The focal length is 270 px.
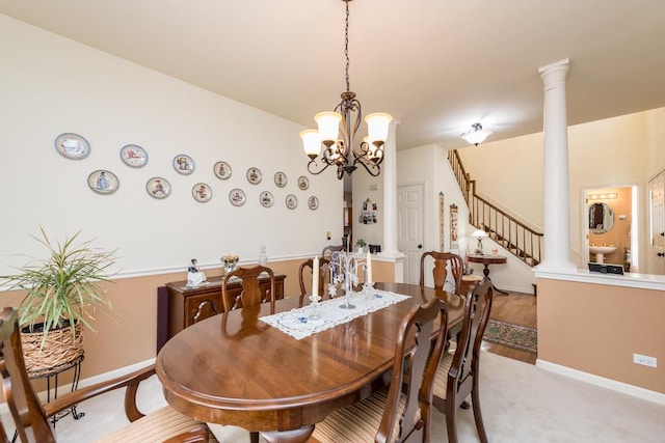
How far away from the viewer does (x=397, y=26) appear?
6.79 ft

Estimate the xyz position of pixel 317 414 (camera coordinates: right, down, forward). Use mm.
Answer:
(-51, 657, 931)

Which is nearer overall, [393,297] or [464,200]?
[393,297]

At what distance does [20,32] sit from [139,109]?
2.74ft

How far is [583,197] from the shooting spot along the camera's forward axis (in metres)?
5.51

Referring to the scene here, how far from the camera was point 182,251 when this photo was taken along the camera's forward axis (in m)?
2.83

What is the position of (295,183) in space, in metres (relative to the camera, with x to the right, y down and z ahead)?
(-0.52, -0.54, 3.87)

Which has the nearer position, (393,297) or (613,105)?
(393,297)

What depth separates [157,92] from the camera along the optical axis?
8.87ft

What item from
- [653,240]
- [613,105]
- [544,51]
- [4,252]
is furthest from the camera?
[653,240]

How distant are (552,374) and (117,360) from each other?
12.8 feet

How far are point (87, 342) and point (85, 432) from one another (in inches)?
29.9

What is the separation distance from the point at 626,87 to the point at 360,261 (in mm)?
3517

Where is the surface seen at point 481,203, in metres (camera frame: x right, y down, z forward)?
(3.62, -0.43, 6.65)

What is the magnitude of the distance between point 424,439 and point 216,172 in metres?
2.95

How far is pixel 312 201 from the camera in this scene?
4.05m

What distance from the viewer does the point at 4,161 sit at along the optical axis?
1.99 m

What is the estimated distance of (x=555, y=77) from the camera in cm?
255

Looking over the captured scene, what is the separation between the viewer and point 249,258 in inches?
132

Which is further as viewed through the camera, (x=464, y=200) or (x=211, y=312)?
(x=464, y=200)

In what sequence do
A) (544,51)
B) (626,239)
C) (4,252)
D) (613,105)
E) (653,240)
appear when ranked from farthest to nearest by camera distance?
1. (626,239)
2. (653,240)
3. (613,105)
4. (544,51)
5. (4,252)

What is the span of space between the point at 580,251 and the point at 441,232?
121 inches

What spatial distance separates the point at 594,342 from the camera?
2.35 meters
